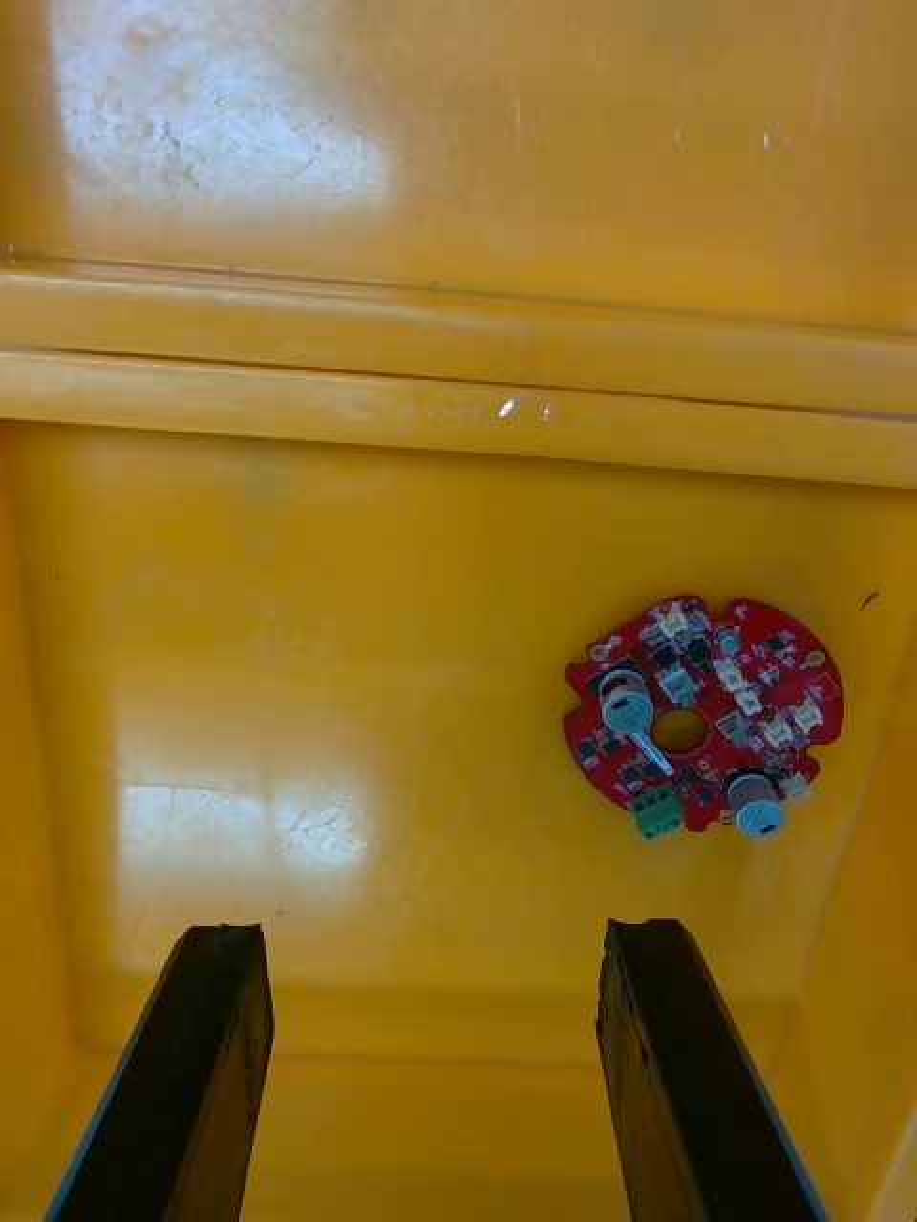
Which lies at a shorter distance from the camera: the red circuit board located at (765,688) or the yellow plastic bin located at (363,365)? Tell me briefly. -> The yellow plastic bin is in front.
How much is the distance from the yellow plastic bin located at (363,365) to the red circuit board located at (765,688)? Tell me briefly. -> Estimated: 16.9 cm.
